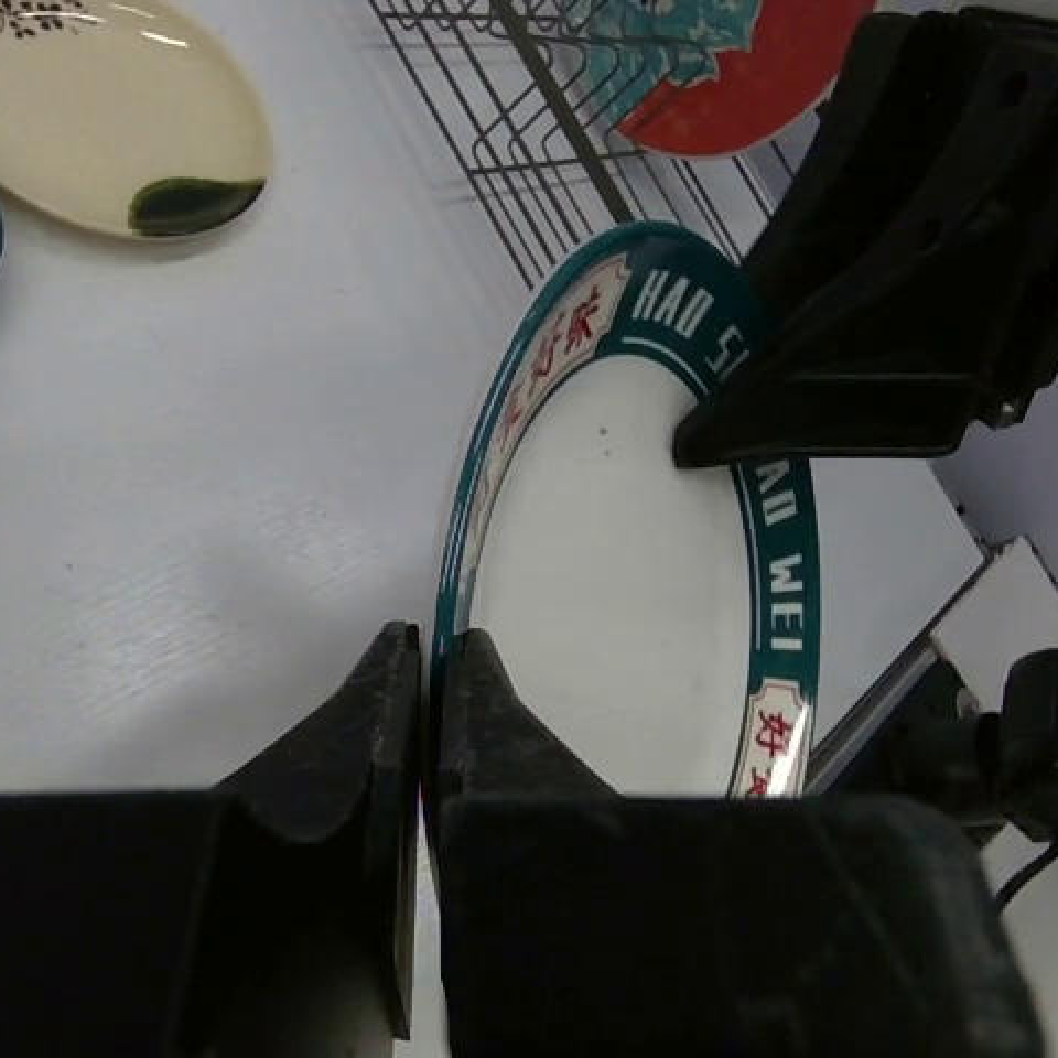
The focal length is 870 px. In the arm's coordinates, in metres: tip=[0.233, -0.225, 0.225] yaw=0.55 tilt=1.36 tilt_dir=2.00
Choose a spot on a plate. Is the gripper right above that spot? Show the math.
Plate: at (106, 111)
Spot straight below the gripper: (439, 635)
Gap right in the picture ≈ -0.076 m
Gap up in the picture ≈ 0.306 m
Picture right, in the arm's axes = (cos(yaw), sin(yaw)) = (cos(0.55), sin(0.55)) = (0.853, 0.523)
Picture up, in the arm's axes = (-sin(yaw), cos(yaw)) = (-0.523, 0.853)
Move = gap right × picture right + gap up × picture up = -0.076 × (0.853, 0.523) + 0.306 × (-0.523, 0.853) = (-0.225, 0.221) m
Target = tip + move = (0.233, -0.225) + (-0.225, 0.221) = (0.008, -0.004) m
Length of the move = √((-0.225)² + 0.221²) = 0.315 m
Lined up (within 0.02 m)? 0.315 ≥ 0.02, so no
